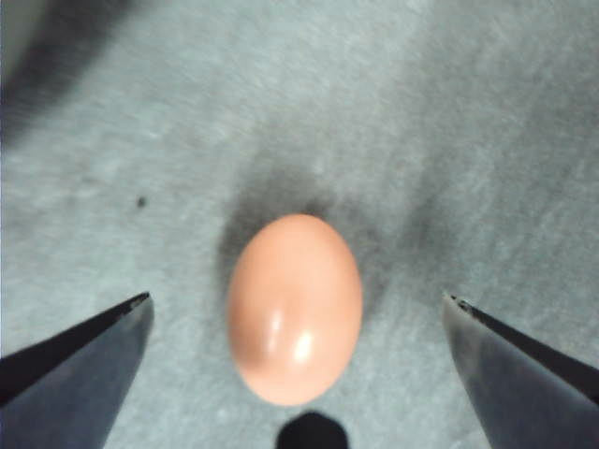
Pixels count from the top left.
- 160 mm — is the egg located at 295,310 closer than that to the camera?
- Yep
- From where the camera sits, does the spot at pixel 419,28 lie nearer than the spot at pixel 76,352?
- Nope
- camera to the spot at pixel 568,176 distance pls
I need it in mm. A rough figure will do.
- 152 mm
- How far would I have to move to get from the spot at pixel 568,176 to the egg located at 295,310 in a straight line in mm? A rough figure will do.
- 111 mm
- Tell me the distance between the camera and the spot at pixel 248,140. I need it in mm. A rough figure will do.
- 160 mm
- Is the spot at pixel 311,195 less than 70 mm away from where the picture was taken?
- Nope
